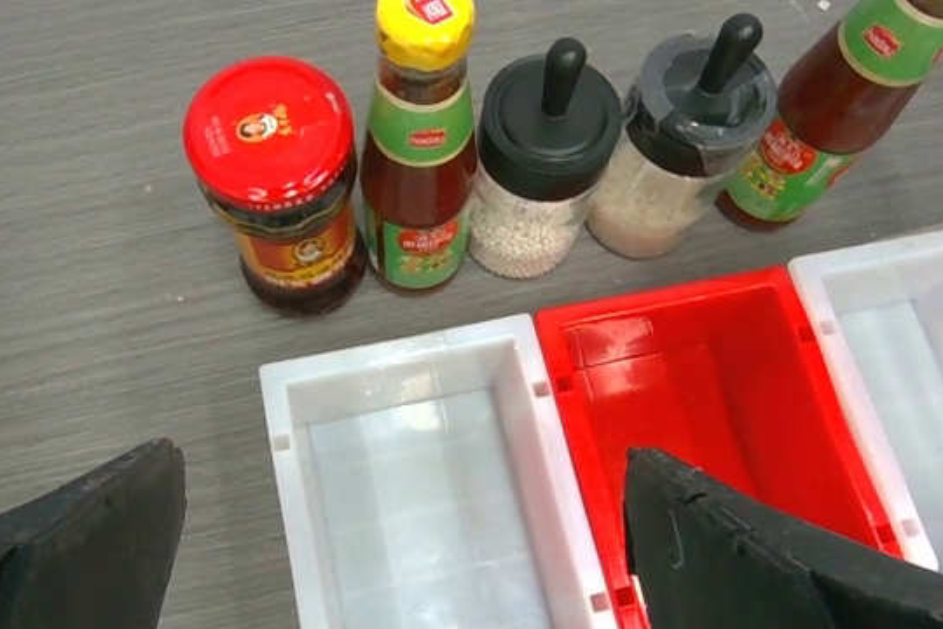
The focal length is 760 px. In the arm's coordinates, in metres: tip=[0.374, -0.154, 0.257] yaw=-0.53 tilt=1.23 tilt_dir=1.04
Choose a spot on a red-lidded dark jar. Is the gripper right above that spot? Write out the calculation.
Red-lidded dark jar: at (269, 119)
Going straight down, the gripper lands at: (397, 572)
Offset right in the image ≈ -0.052 m
Offset up in the image ≈ 0.155 m
Image right, in the arm's axes = (cos(yaw), sin(yaw)) = (cos(-0.53), sin(-0.53)) = (0.863, -0.506)
Image up, in the arm's axes = (-sin(yaw), cos(yaw)) = (0.506, 0.863)
Move = offset right * image right + offset up * image up = -0.052 * (0.863, -0.506) + 0.155 * (0.506, 0.863) = (0.034, 0.160) m
Target = tip + move = (0.374, -0.154) + (0.034, 0.160) = (0.408, 0.006) m
Distance to move = sqrt(0.034^2 + 0.160^2) = 0.164 m
Lined up (within 0.02 m)? 0.164 >= 0.02, so no
